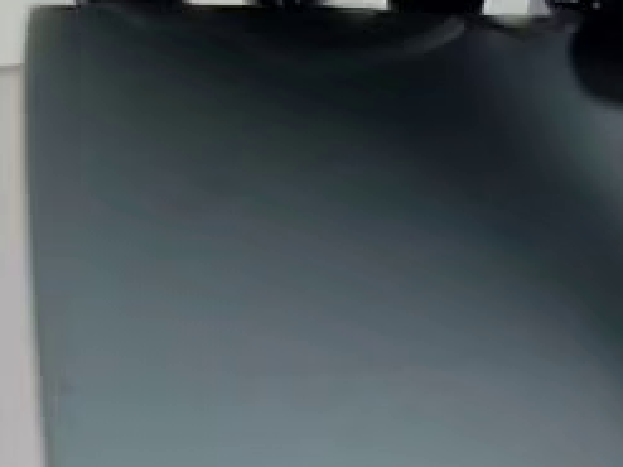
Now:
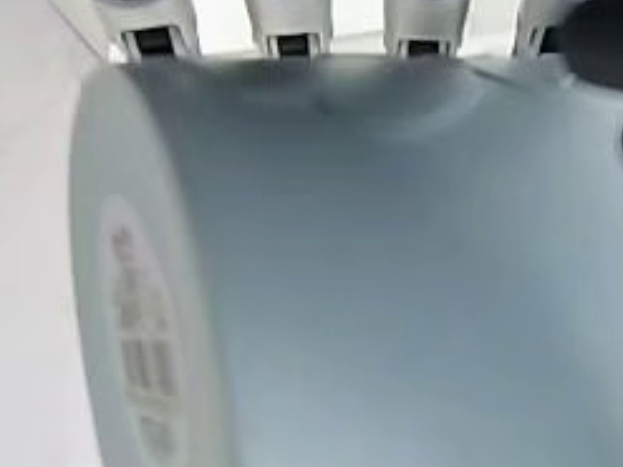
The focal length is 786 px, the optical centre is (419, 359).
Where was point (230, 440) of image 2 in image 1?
moved
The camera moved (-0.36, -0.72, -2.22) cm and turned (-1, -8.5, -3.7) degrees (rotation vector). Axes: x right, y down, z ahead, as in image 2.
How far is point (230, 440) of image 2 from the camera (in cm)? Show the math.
Match in image 1: it moved, so can't triangulate
Estimated depth ≈ 9.4 cm
